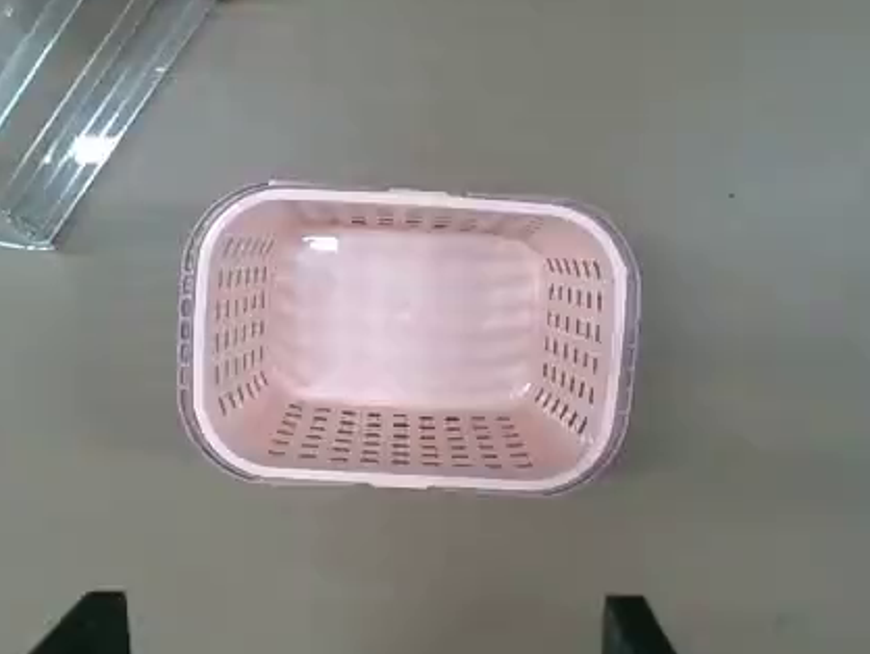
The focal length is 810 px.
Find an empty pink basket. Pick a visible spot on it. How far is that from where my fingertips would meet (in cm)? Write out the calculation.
Where the fingertips would meet: pixel (370, 607), depth ≈ 15.6 cm
Empty pink basket: pixel (411, 473), depth ≈ 55.4 cm
Forward = object depth - fingertip depth = 55.4 - 15.6 = 39.8 cm
Right of the fingertips ≈ 0.7 cm
Down from the fingertips ≈ 3.8 cm
Total distance = sqrt(forward^2 + right^2 + down^2) = sqrt(39.8^2 + 0.7^2 + 3.8^2) = 40.0 cm
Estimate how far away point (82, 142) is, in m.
0.678
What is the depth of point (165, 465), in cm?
71.8
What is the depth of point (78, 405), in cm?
70.9
